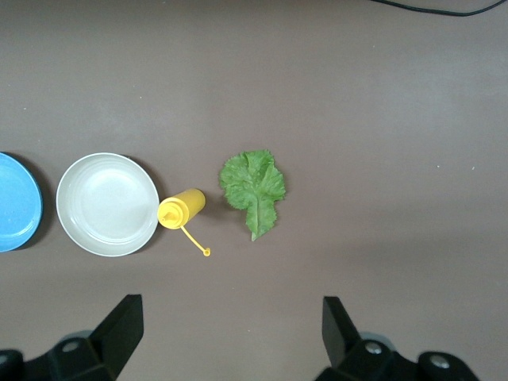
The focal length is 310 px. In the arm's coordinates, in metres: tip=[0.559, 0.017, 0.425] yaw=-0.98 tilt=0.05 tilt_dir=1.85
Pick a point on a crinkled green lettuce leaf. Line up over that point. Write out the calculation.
Crinkled green lettuce leaf: at (254, 189)
Spot straight below the gripper: (257, 201)
Offset right in the image ≈ -0.005 m
Offset up in the image ≈ 0.023 m
Image right, in the arm's axes = (cos(yaw), sin(yaw)) = (cos(-0.98), sin(-0.98)) = (0.557, -0.830)
Image up, in the arm's axes = (-sin(yaw), cos(yaw)) = (0.830, 0.557)
Move = offset right × image right + offset up × image up = -0.005 × (0.557, -0.830) + 0.023 × (0.830, 0.557) = (0.016, 0.017) m
Target = tip + move = (0.559, 0.017) + (0.016, 0.017) = (0.575, 0.034) m
Length of the move = √(0.016² + 0.017²) = 0.023 m
Already lined up (within 0.02 m)? 0.023 ≥ 0.02, so no
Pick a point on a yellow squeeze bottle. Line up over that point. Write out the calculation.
Yellow squeeze bottle: at (181, 209)
Spot straight below the gripper: (257, 201)
Offset right in the image ≈ -0.107 m
Offset up in the image ≈ 0.006 m, after correcting for the viewing angle (in raw pixels, the point is below the landing spot)
Image right, in the arm's axes = (cos(yaw), sin(yaw)) = (cos(-0.98), sin(-0.98)) = (0.557, -0.830)
Image up, in the arm's axes = (-sin(yaw), cos(yaw)) = (0.830, 0.557)
Move = offset right × image right + offset up × image up = -0.107 × (0.557, -0.830) + 0.006 × (0.830, 0.557) = (-0.055, 0.092) m
Target = tip + move = (0.559, 0.017) + (-0.055, 0.092) = (0.504, 0.109) m
Length of the move = √((-0.055)² + 0.092²) = 0.107 m
Already lined up (within 0.02 m)? 0.107 ≥ 0.02, so no
